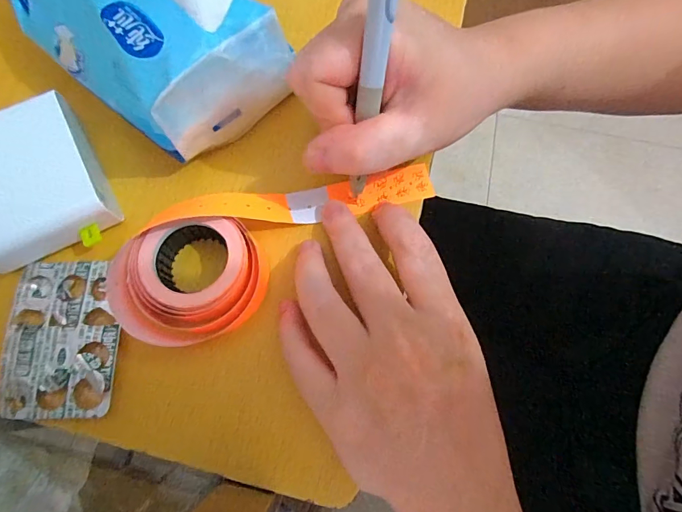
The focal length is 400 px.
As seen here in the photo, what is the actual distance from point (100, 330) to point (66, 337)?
0.64 inches

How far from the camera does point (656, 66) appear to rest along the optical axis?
0.813ft

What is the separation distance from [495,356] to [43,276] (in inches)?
17.12

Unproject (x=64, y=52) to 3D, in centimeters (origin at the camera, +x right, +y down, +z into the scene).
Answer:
(-14.6, -10.7, 20.9)

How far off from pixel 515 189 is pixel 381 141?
978mm

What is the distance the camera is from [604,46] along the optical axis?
230mm

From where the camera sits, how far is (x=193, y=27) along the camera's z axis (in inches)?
6.95

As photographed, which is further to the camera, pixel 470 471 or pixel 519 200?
pixel 519 200

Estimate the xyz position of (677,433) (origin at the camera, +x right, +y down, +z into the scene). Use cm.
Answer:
(21.7, 11.5, 26.3)

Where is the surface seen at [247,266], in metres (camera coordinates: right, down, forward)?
(-0.047, 0.006, 0.197)

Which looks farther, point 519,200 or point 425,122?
point 519,200

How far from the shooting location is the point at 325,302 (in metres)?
0.17

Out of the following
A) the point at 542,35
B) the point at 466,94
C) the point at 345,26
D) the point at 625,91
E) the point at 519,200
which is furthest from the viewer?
the point at 519,200

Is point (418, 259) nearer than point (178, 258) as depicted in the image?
Yes

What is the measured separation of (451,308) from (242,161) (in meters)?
0.14

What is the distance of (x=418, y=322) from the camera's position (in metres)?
0.18

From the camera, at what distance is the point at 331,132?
18.5cm

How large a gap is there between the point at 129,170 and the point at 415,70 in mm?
167

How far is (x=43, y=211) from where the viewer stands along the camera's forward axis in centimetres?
19.4

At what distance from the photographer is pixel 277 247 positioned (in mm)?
222

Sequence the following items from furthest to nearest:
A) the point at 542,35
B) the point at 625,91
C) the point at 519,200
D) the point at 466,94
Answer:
the point at 519,200, the point at 625,91, the point at 542,35, the point at 466,94

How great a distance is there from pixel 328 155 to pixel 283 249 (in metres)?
0.06

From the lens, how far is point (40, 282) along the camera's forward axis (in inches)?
8.07
